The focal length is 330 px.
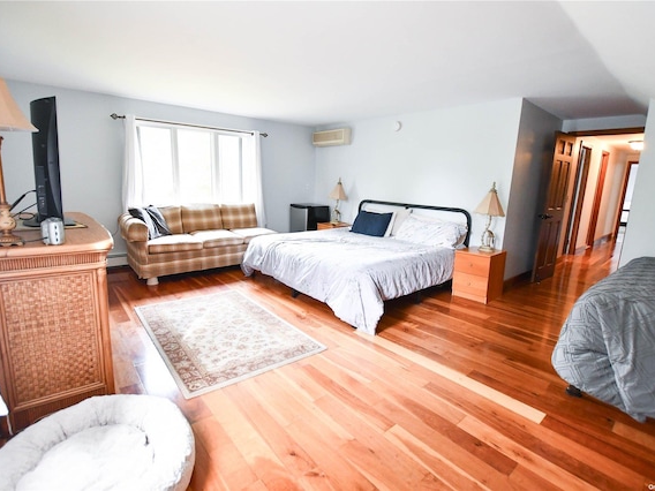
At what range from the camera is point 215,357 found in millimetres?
2395

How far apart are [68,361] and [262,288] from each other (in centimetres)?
234

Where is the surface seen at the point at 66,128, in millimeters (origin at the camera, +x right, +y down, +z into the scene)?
(-3105, -1389, 3878)

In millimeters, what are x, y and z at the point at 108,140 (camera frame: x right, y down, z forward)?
(-2778, -1339, 4159)

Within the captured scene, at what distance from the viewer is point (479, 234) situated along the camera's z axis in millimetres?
4152

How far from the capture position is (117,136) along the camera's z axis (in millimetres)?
4203

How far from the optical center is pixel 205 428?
172 centimetres

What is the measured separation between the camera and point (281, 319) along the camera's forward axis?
3.06 m

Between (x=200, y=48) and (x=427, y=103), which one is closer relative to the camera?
(x=200, y=48)

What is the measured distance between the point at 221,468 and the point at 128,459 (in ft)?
1.28

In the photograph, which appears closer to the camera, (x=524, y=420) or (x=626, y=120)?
(x=524, y=420)

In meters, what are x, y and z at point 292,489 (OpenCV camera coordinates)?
(-0.15, 1.03, 1.40)

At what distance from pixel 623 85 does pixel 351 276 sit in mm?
2926

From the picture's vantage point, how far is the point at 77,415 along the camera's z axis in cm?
155

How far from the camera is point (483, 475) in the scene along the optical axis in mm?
1495

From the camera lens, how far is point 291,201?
20.1ft

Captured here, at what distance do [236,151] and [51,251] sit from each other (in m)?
4.15

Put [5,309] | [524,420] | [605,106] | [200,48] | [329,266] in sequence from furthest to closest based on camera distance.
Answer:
[605,106], [329,266], [200,48], [524,420], [5,309]

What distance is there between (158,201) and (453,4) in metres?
4.29

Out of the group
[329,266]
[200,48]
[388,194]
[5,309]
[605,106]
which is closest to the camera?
[5,309]

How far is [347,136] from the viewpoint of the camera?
544 centimetres

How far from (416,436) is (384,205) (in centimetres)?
374

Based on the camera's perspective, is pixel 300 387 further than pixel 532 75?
No
